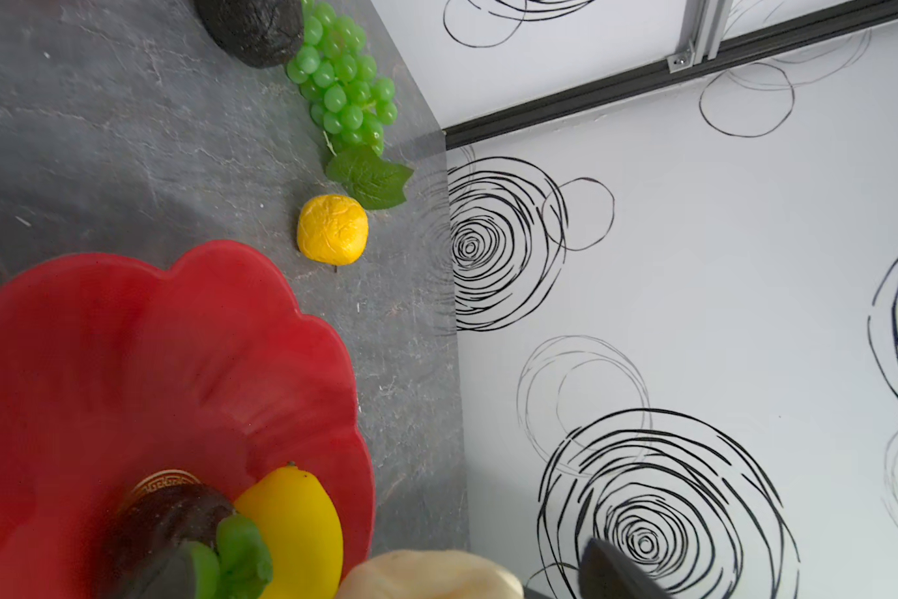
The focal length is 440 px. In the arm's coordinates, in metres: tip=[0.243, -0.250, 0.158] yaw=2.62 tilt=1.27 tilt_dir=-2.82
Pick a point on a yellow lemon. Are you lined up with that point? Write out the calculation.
Yellow lemon: pixel (289, 570)
Going straight down, the gripper lands at: (3, 529)
Gap right in the image ≈ 0.100 m
Gap up in the image ≈ -0.026 m
Image right, in the arm's axes = (cos(yaw), sin(yaw)) = (cos(2.62), sin(2.62)) = (-0.867, 0.498)
Image up, in the arm's axes = (-sin(yaw), cos(yaw)) = (-0.498, -0.867)
Move = gap right * image right + gap up * image up = 0.100 * (-0.867, 0.498) + (-0.026) * (-0.498, -0.867) = (-0.074, 0.072) m
New position = tip + move = (0.243, -0.250) + (-0.074, 0.072) = (0.169, -0.178) m
Distance to move = sqrt((-0.074)^2 + 0.072^2) = 0.103 m
Lined up (within 0.02 m)? 0.103 >= 0.02, so no
